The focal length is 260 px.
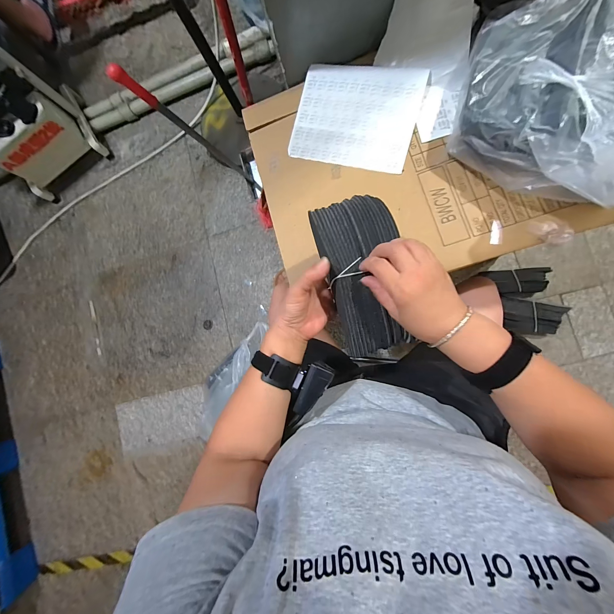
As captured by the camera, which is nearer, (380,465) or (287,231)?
(380,465)

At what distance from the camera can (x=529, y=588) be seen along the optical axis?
0.14 meters

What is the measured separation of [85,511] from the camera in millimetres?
1236

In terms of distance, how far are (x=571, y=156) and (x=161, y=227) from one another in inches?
52.51

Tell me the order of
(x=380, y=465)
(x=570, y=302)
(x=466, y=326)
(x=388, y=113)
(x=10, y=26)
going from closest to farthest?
1. (x=380, y=465)
2. (x=466, y=326)
3. (x=388, y=113)
4. (x=570, y=302)
5. (x=10, y=26)

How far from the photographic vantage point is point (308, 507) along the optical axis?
18.8 cm

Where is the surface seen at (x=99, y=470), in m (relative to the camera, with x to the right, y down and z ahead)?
(-0.959, 0.757, 1.214)

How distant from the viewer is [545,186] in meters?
0.37

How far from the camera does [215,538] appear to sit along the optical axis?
7.63 inches

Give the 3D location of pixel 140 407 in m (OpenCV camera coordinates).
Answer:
(-0.757, 0.459, 1.194)

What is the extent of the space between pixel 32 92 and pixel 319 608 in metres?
1.65

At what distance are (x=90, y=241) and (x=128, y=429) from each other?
0.89 m

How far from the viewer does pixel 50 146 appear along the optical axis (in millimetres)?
1103

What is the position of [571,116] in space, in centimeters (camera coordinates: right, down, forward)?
(33.3, -24.0, 33.0)

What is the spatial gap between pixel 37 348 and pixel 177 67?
4.927 ft

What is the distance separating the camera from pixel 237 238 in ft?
3.74

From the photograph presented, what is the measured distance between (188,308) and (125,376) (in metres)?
0.44

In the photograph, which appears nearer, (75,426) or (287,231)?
(287,231)

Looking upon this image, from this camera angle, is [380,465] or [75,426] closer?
[380,465]

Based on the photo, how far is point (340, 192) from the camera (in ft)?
1.57

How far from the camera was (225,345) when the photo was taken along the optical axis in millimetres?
1123

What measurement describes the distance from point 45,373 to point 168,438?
0.74m

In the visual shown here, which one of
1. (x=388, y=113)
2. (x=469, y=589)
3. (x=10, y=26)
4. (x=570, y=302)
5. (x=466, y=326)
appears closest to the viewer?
(x=469, y=589)
